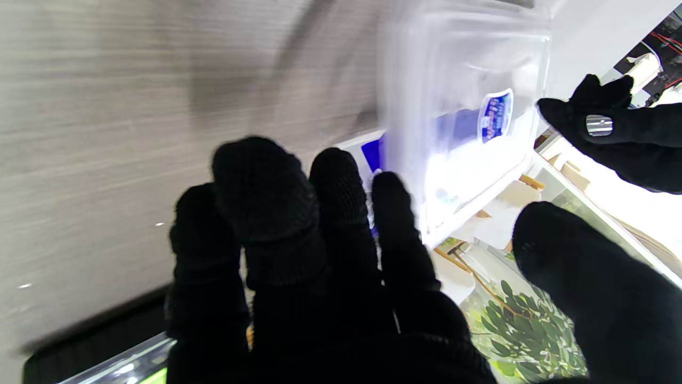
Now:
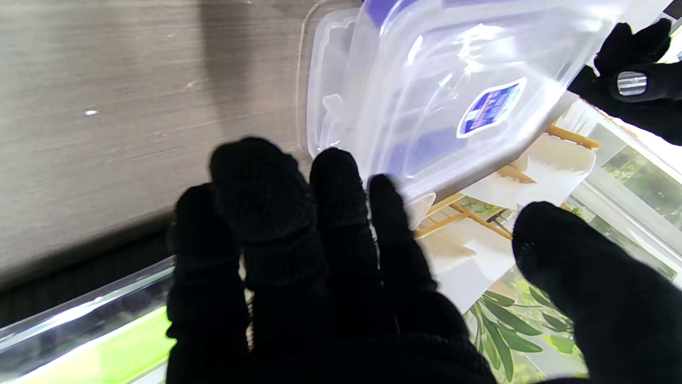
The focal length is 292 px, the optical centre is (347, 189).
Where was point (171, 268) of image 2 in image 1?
hidden
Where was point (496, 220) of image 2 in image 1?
[456, 252]
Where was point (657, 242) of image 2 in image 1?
hidden
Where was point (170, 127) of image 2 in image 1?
hidden
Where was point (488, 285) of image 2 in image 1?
hidden
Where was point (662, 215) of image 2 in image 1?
hidden
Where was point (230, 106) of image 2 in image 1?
hidden
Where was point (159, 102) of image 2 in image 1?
hidden
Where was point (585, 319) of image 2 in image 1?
on the gripper
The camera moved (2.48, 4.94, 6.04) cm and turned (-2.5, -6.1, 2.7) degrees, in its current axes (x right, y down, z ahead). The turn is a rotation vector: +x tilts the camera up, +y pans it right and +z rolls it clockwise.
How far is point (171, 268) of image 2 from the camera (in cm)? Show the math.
In image 1: hidden, so can't triangulate
Estimated depth: about 19.0 cm
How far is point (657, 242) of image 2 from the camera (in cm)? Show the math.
In image 1: hidden, so can't triangulate
Estimated depth: about 77.8 cm
